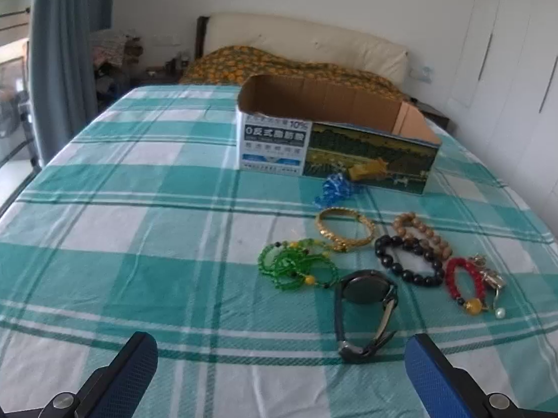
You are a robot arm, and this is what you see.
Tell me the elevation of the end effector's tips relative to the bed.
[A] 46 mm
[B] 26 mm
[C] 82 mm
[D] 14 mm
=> C
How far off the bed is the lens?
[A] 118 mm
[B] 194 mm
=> B
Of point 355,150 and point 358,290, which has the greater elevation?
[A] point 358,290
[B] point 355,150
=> B
